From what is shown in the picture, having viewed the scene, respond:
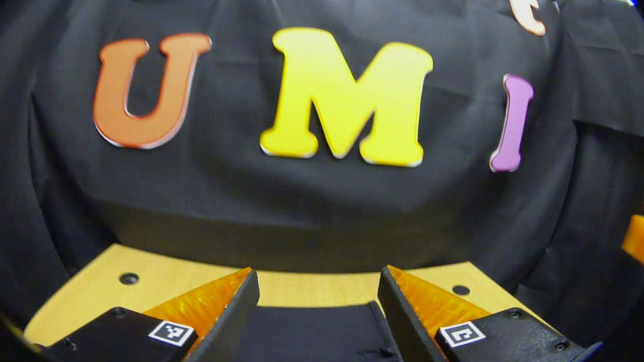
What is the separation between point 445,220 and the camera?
552mm

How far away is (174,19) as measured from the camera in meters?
0.372

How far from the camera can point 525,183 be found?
0.576 metres

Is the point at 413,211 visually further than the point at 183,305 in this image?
Yes

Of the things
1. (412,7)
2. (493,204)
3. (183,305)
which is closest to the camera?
(183,305)

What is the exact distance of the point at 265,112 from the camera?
437 millimetres

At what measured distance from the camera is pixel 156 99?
412mm

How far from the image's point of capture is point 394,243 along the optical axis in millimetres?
553

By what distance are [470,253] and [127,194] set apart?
0.905 metres

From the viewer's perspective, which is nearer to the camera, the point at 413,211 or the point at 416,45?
the point at 416,45

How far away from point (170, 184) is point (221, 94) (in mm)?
232

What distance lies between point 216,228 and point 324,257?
0.248m

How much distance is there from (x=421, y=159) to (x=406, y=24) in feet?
1.082

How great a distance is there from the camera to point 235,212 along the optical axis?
0.475 metres

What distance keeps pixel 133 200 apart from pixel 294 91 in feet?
1.450

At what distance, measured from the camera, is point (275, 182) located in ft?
1.528

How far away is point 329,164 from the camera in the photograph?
18.28 inches

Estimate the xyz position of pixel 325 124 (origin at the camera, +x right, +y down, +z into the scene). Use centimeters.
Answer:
(0.7, -11.7, 44.3)

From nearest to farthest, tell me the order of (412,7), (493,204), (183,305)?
(183,305) < (412,7) < (493,204)

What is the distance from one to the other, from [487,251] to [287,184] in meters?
0.640

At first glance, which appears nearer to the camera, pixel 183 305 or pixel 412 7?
pixel 183 305

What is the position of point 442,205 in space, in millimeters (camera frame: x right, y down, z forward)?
(278, 67, 530)

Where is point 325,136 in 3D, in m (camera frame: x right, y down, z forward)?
(0.006, -0.091, 0.450)
